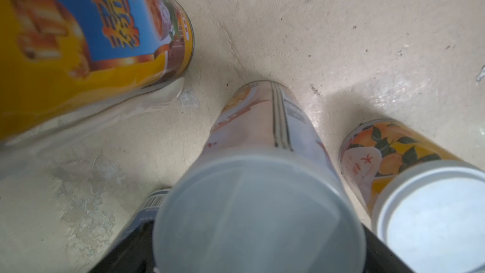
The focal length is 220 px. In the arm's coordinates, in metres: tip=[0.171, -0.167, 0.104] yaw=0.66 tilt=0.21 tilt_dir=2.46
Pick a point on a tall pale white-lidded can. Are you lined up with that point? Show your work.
Tall pale white-lidded can: pixel (258, 223)
Going straight down, the gripper lands at: (259, 143)
Gap right in the picture ≈ 0.002 m
Gap up in the picture ≈ 0.029 m (measured parallel to the ground, though from here the point appears below the landing spot)
Picture right, in the arm's axes = (cos(yaw), sin(yaw)) = (cos(0.66), sin(0.66)) = (0.790, 0.613)
Picture up, in the arm's axes = (-sin(yaw), cos(yaw)) = (-0.613, 0.790)
Move = gap right * picture right + gap up * picture up = 0.002 * (0.790, 0.613) + 0.029 * (-0.613, 0.790) = (-0.016, 0.024) m
New position = tip + move = (0.171, -0.167) + (-0.016, 0.024) = (0.155, -0.143) m
Length of the move = sqrt((-0.016)^2 + 0.024^2) = 0.029 m
Lined up (within 0.02 m)? 0.029 >= 0.02, so no
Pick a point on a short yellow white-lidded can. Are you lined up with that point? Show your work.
Short yellow white-lidded can: pixel (438, 217)
Going straight down, the gripper lands at: (259, 143)
Gap right in the picture ≈ 0.091 m
Gap up in the picture ≈ -0.004 m
Picture right, in the arm's axes = (cos(yaw), sin(yaw)) = (cos(0.66), sin(0.66)) = (0.790, 0.613)
Picture up, in the arm's axes = (-sin(yaw), cos(yaw)) = (-0.613, 0.790)
Move = gap right * picture right + gap up * picture up = 0.091 * (0.790, 0.613) + (-0.004) * (-0.613, 0.790) = (0.074, 0.053) m
New position = tip + move = (0.171, -0.167) + (0.074, 0.053) = (0.245, -0.114) m
Length of the move = sqrt(0.074^2 + 0.053^2) = 0.091 m
Lined up (within 0.02 m)? 0.091 >= 0.02, so no
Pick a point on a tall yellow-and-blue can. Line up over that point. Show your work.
Tall yellow-and-blue can: pixel (72, 32)
Going straight down, the gripper lands at: (259, 143)
Gap right in the picture ≈ -0.053 m
Gap up in the picture ≈ 0.077 m
Picture right, in the arm's axes = (cos(yaw), sin(yaw)) = (cos(0.66), sin(0.66)) = (0.790, 0.613)
Picture up, in the arm's axes = (-sin(yaw), cos(yaw)) = (-0.613, 0.790)
Move = gap right * picture right + gap up * picture up = -0.053 * (0.790, 0.613) + 0.077 * (-0.613, 0.790) = (-0.089, 0.028) m
New position = tip + move = (0.171, -0.167) + (-0.089, 0.028) = (0.082, -0.139) m
Length of the move = sqrt((-0.089)^2 + 0.028^2) = 0.093 m
Lined up already (within 0.02 m)? 0.093 >= 0.02, so no
